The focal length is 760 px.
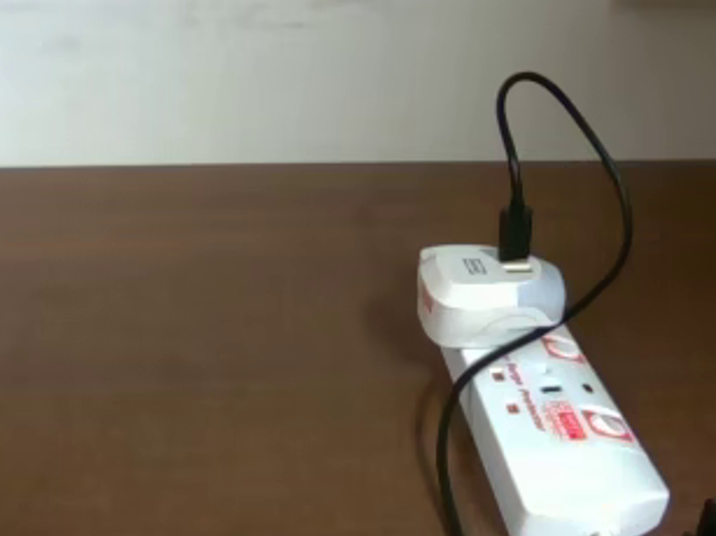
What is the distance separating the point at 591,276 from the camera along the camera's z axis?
0.497 metres

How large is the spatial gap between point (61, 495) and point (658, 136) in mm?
570

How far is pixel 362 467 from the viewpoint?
338mm

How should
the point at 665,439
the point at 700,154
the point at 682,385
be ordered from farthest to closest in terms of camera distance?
the point at 700,154, the point at 682,385, the point at 665,439

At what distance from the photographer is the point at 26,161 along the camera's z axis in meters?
0.591

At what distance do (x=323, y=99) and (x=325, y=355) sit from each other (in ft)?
0.883

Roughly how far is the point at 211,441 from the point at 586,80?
452 mm

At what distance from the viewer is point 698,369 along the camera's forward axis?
0.416 metres

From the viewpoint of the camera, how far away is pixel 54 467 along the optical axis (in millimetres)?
326

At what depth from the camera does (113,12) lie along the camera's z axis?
54.3 cm

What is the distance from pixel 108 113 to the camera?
58.1 centimetres

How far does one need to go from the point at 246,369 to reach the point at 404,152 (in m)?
0.306

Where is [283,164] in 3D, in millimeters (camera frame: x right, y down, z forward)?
(-62, -87, 627)

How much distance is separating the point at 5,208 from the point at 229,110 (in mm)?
183

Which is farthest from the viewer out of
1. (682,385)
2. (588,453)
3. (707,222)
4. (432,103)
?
(432,103)

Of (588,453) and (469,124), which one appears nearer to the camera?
(588,453)

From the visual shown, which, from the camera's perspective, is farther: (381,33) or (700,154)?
(700,154)

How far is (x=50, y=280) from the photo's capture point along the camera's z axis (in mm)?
454

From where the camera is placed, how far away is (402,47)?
592 millimetres

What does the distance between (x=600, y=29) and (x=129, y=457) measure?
49.1 cm

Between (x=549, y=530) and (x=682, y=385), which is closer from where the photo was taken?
(x=549, y=530)

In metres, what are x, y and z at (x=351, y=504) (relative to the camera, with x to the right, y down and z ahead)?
(-0.003, 0.099, 0.319)

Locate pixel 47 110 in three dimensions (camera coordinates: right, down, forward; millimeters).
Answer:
(-240, -122, 573)
